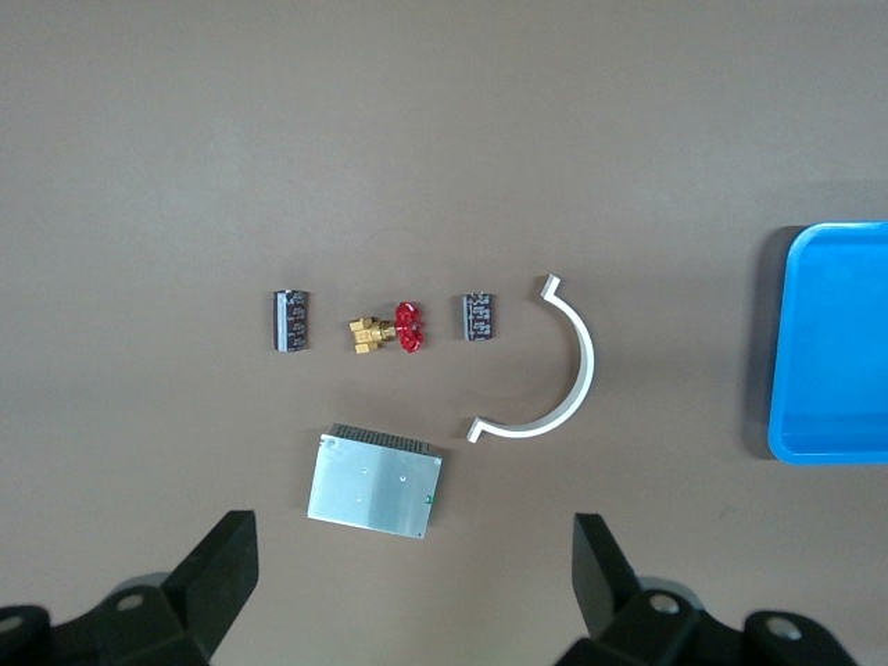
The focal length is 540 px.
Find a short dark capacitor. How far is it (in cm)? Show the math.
Position in the image: (479, 315)
Opposite edges: (477, 293), (477, 340)
Size in pixels = 340 − 293 = 47 px
Physical size ≈ 4.8 cm
Distance = focal length × physical size ÷ size in pixels = 540 × 4.8 ÷ 47 = 55.1 cm
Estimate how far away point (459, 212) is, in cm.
56.0
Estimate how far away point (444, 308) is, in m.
0.578
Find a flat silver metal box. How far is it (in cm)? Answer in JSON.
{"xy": [376, 482], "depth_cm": 57.3}
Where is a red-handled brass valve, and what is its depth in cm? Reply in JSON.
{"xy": [387, 329], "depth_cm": 55.6}
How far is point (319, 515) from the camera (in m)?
0.578
